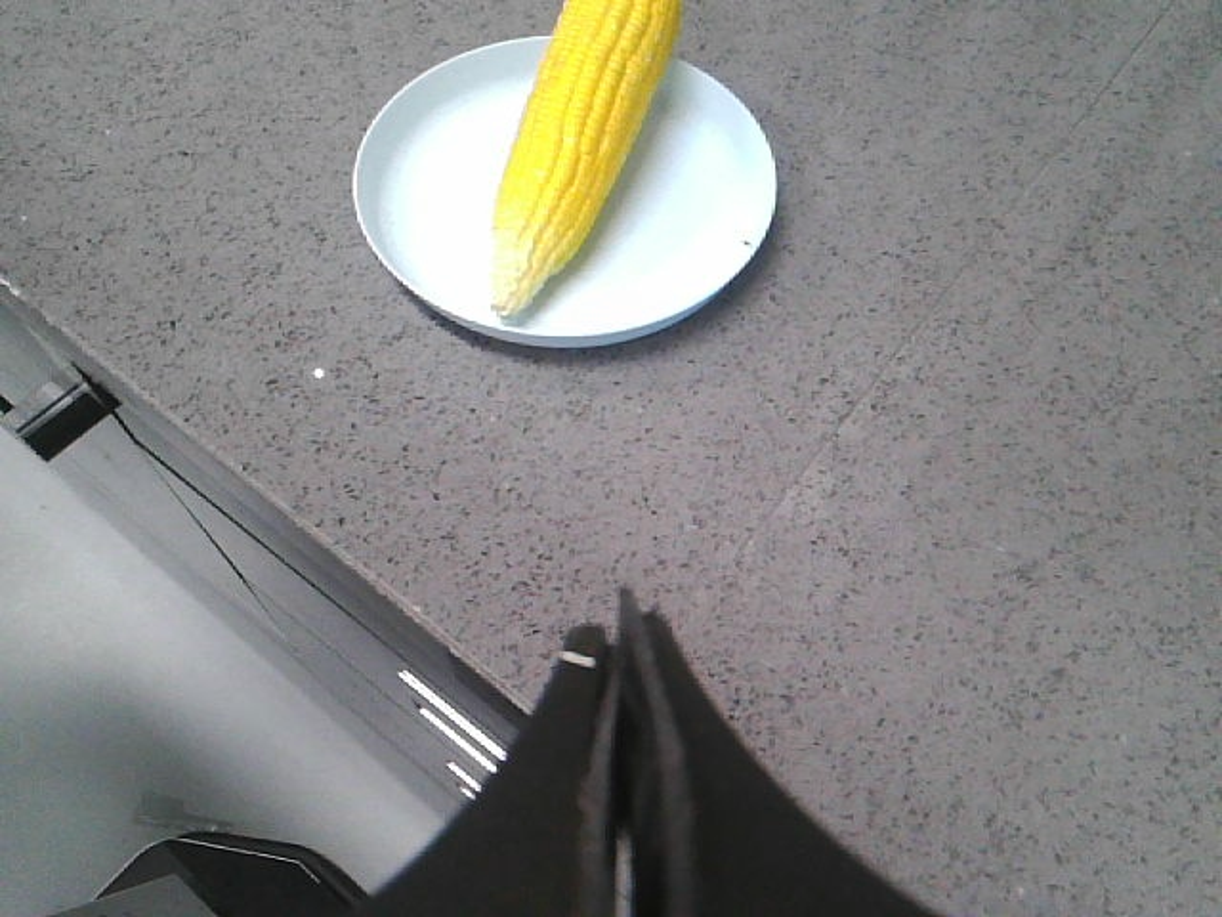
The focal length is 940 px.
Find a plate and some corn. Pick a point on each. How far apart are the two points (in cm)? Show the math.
Plate: pixel (690, 209), depth ≈ 42.4 cm
Corn: pixel (608, 52), depth ≈ 39.8 cm
Gap across the image ≈ 7.0 cm
Depth gap = 42.4 − 39.8 = 2.6 cm
Straight-line distance = √(gap across the image² + depth gap²) = √(7.0² + 2.6²) = 7.5 cm
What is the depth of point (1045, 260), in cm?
41.9
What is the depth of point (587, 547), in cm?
34.0
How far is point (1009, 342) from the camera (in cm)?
39.5
